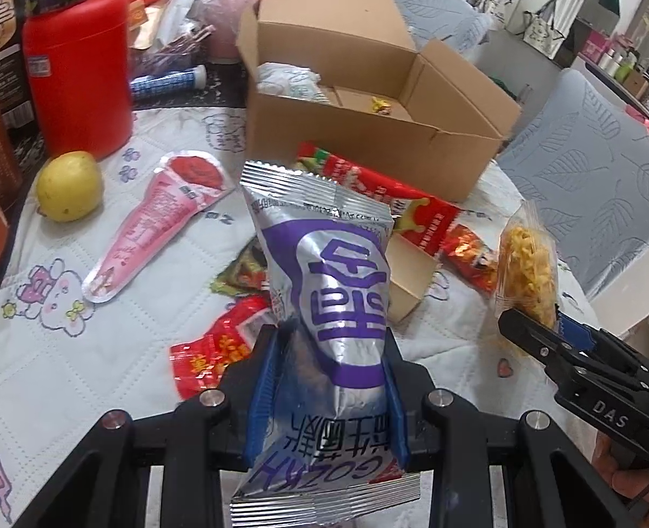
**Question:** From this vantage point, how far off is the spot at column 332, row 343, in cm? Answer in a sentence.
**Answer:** The estimated depth of the spot at column 332, row 343 from the camera is 9 cm.

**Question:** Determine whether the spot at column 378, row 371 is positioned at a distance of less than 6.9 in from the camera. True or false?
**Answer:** true

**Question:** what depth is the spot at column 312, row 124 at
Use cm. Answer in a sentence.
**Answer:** Seen from the camera, the spot at column 312, row 124 lies at a depth of 23 cm.

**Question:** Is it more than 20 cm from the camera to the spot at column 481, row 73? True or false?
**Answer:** true

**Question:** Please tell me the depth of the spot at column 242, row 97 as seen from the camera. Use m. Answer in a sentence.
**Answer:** From the lens, the spot at column 242, row 97 is about 0.36 m away.

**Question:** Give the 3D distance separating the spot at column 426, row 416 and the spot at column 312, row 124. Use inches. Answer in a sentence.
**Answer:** From the spot at column 426, row 416 to the spot at column 312, row 124 it is 8 in.

